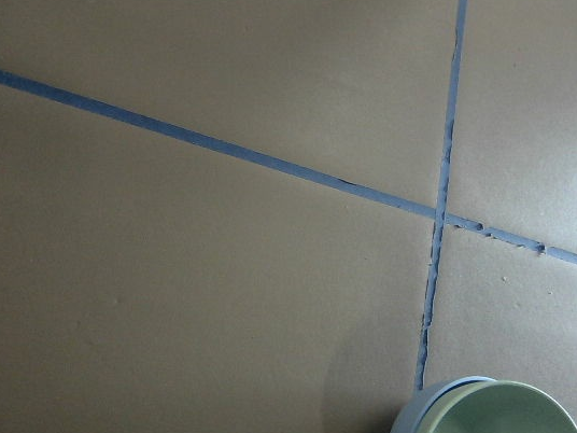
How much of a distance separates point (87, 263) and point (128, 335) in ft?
0.191

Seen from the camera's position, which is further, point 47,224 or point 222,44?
point 222,44

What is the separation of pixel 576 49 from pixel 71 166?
54.9cm

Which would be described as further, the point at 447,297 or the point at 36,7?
the point at 447,297

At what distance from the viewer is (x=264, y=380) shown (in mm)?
378

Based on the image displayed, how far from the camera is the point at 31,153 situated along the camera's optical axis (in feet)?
1.131

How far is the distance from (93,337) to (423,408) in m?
0.239

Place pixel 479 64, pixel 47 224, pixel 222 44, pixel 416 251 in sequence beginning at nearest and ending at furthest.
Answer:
pixel 47 224, pixel 222 44, pixel 416 251, pixel 479 64

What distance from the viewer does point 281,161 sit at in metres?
0.416

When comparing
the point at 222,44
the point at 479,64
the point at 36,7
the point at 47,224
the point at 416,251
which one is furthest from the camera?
the point at 479,64

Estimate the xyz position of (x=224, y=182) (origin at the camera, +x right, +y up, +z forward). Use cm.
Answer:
(-5.1, 2.7, 39.4)

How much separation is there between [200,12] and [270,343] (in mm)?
273

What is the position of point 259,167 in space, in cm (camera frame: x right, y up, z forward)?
(-2.3, 4.0, 40.8)

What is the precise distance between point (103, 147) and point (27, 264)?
0.322ft

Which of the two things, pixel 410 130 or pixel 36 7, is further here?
pixel 410 130

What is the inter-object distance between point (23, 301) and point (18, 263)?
0.083 ft

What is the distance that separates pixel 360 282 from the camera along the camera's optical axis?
0.424 metres

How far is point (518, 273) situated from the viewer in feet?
1.607

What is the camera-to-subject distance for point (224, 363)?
0.369m

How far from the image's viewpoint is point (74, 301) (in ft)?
1.109

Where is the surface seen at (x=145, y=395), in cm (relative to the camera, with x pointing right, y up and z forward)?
(-10.0, -12.5, 34.4)

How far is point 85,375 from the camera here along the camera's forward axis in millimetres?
332

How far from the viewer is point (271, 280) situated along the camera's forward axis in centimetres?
39.5
